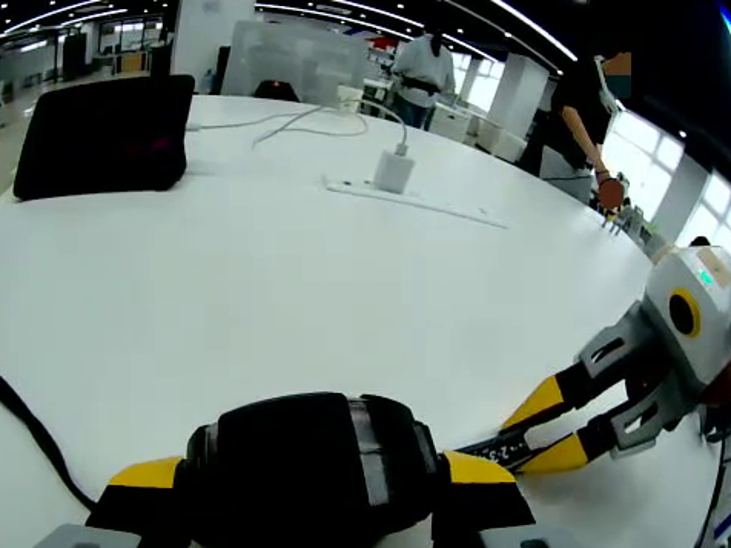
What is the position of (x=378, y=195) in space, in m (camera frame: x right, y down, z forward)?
(0.019, -0.104, 0.424)

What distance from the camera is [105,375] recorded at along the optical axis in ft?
0.45

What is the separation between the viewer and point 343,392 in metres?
0.19

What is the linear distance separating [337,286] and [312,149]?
347mm

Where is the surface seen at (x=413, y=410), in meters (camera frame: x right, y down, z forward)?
(0.033, 0.085, 0.191)

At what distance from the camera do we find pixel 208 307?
20.3cm

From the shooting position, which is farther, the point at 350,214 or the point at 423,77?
the point at 423,77

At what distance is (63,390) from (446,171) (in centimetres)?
70.9

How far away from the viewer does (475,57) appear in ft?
17.49

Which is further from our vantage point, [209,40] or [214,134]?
[209,40]

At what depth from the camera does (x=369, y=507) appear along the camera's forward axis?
66 millimetres

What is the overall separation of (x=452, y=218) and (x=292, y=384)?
352mm

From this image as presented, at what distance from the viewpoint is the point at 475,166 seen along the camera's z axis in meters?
0.83

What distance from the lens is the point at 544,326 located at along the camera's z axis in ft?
1.05

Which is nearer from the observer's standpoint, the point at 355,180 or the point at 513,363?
the point at 513,363

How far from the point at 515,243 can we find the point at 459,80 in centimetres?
683.0

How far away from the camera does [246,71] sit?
84.8 cm

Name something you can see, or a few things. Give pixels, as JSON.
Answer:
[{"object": "black strap", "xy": [25, 415]}]
